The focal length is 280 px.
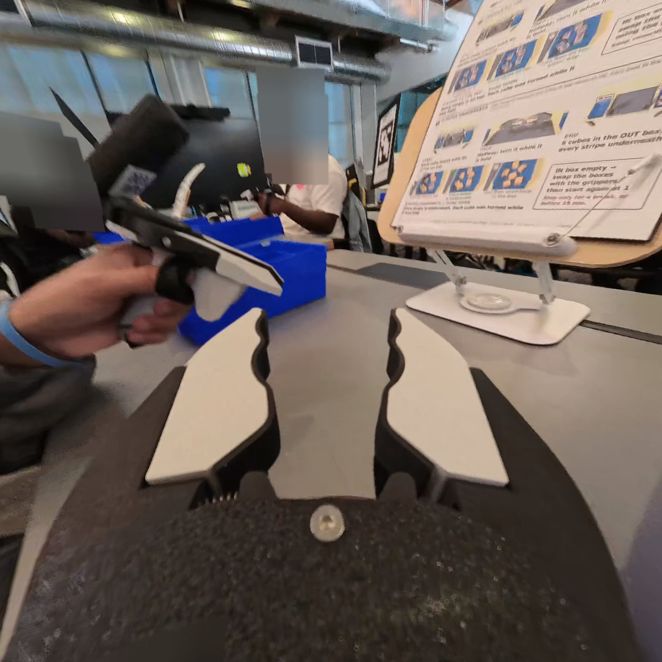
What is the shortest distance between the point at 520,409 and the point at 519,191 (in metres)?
0.236

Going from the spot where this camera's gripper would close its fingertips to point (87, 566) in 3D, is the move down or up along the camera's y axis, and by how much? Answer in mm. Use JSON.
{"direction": "down", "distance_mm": 49}

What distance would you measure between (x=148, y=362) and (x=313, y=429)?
29.1 cm

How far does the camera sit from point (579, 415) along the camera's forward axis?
0.242 m

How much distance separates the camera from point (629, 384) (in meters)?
0.268

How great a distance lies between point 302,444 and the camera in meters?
0.244

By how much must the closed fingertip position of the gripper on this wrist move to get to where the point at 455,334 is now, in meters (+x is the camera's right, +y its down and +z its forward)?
(0.174, 0.015, 0.242)

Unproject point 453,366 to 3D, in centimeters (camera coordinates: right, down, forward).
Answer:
(4.0, 1.2, 9.1)

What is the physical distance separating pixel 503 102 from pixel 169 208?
4135 millimetres

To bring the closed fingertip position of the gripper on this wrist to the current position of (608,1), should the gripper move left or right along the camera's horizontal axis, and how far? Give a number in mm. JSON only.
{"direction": "right", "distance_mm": 280}

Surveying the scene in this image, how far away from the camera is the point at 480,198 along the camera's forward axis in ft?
1.115

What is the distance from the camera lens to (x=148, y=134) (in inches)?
8.21

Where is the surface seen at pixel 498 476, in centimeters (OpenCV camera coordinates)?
(3.7, 3.2, 6.1)

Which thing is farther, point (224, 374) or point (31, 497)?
point (31, 497)

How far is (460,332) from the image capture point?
0.390 meters

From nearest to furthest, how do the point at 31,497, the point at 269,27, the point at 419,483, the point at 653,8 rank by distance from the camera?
1. the point at 419,483
2. the point at 653,8
3. the point at 31,497
4. the point at 269,27

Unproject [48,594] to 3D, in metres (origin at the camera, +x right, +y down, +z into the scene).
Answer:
(-0.045, 0.042, 0.044)

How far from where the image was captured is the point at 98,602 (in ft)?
0.133

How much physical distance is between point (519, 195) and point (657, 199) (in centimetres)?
10.7

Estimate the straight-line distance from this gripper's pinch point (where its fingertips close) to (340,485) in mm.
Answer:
140

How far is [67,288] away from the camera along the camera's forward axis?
20.9cm

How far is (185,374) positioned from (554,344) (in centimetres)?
40.8

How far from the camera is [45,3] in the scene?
2798 millimetres

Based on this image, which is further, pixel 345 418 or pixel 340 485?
pixel 345 418

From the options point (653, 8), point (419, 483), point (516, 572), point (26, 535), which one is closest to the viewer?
point (516, 572)

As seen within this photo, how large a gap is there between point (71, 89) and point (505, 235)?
568.4 cm
